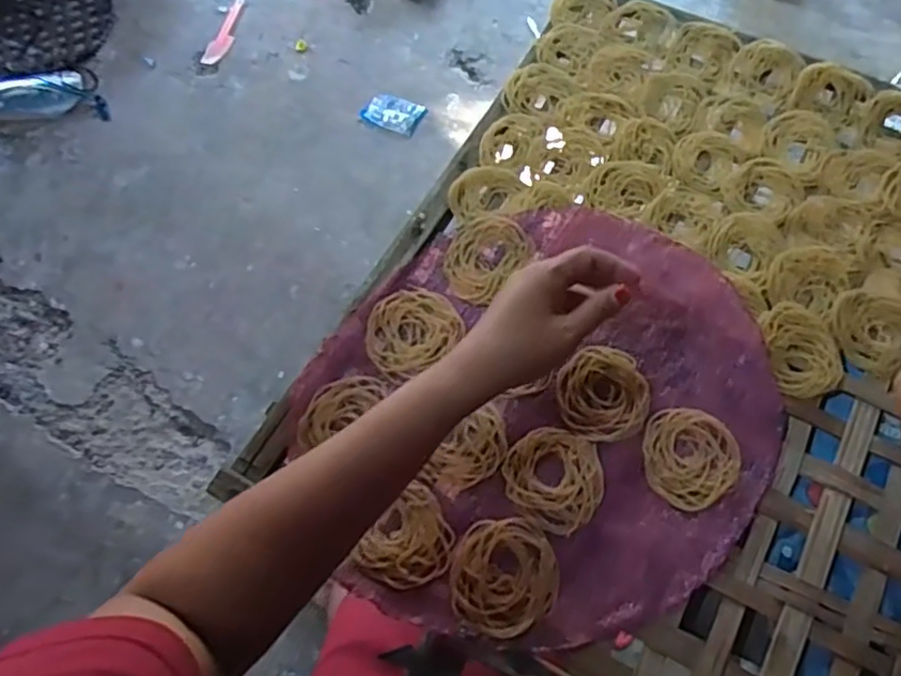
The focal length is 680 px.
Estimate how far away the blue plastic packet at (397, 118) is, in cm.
172.7
